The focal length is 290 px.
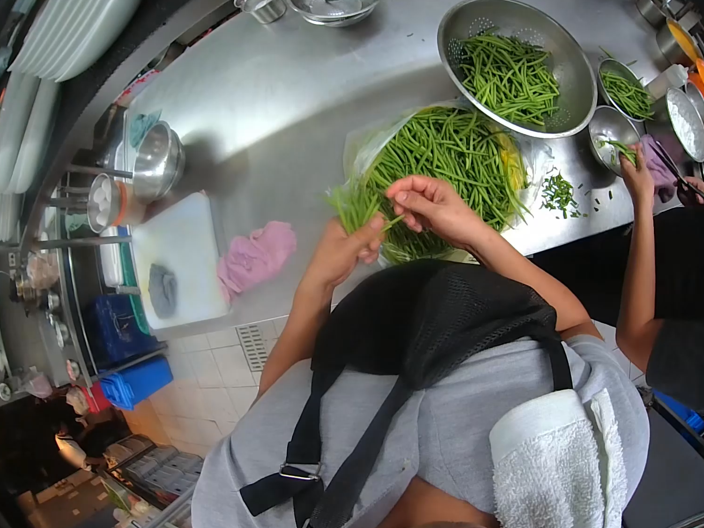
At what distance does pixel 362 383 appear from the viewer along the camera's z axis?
227 mm

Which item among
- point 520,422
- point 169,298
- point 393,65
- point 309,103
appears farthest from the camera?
point 169,298

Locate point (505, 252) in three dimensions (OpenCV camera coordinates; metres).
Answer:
(0.207, -0.015, 0.351)

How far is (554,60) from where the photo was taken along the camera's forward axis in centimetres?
41.2

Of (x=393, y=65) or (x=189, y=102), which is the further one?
(x=189, y=102)

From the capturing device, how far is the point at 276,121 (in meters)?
0.655

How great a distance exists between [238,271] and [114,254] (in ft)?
6.137

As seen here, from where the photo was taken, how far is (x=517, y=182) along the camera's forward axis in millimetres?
481

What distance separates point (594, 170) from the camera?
1.505ft

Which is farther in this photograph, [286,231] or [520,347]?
[286,231]

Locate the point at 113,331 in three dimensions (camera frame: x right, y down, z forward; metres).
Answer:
(-1.765, 0.491, 1.546)

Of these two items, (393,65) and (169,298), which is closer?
(393,65)

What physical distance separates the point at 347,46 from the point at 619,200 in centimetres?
78.3

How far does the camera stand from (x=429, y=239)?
520 mm

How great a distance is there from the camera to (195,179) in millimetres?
739

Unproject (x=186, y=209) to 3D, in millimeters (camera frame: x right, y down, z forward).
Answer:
(-484, -158, 731)

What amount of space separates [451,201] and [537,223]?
11.98 inches

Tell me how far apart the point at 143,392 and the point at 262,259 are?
90.32 inches

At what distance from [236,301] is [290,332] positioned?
1.177 ft

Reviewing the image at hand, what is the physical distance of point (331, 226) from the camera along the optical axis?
0.403m

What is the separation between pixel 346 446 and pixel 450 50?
25.98 inches

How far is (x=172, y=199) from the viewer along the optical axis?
74.2 centimetres

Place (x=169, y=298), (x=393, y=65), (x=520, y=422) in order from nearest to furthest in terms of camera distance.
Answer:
(x=520, y=422)
(x=393, y=65)
(x=169, y=298)
